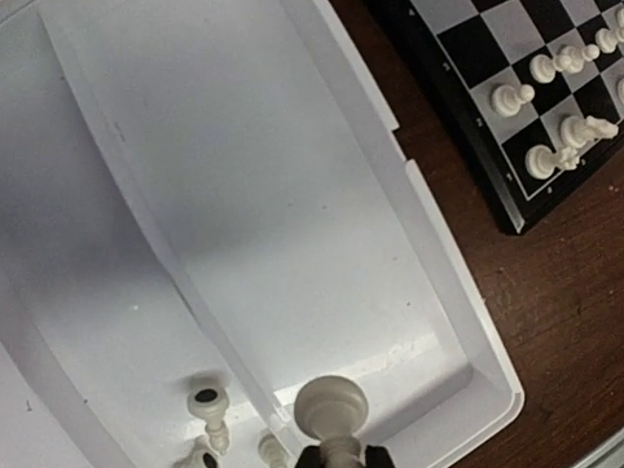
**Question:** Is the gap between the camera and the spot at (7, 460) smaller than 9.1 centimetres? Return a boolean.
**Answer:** false

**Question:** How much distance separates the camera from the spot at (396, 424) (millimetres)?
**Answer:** 212 millimetres from the camera.

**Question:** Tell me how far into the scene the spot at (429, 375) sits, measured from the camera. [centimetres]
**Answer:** It's 21.3 centimetres away.

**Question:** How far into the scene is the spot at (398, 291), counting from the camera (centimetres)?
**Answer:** Close to 20.7 centimetres.

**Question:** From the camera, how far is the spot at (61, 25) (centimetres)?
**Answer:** It's 16.0 centimetres away.

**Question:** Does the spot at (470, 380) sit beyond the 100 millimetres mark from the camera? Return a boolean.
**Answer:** true

